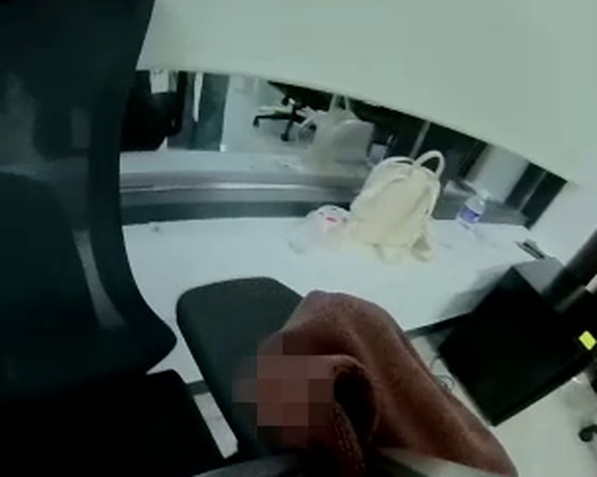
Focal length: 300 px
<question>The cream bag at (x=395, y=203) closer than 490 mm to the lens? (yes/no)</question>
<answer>No.</answer>
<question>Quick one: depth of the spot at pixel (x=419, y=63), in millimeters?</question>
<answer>566 mm.</answer>
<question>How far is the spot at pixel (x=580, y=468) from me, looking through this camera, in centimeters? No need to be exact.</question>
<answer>66 cm.</answer>
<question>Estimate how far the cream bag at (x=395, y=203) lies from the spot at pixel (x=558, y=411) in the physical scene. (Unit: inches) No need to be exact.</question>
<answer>51 in.</answer>
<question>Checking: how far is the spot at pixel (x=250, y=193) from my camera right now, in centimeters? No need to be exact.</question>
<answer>80 cm.</answer>
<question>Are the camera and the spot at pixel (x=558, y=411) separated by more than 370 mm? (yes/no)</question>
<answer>Yes.</answer>
